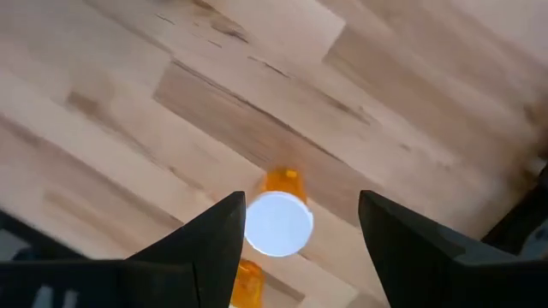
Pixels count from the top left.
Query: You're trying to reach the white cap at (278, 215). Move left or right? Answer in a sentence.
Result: Measured against the claw, the white cap at (278, 215) lies left.
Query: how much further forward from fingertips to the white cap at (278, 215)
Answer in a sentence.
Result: Depth-wise, along the approach, the white cap at (278, 215) lies in front of the fingers by 59 millimetres.
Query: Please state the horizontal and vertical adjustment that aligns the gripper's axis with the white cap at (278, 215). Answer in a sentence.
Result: It's 12 millimetres left and 44 millimetres down in the gripper's frame.
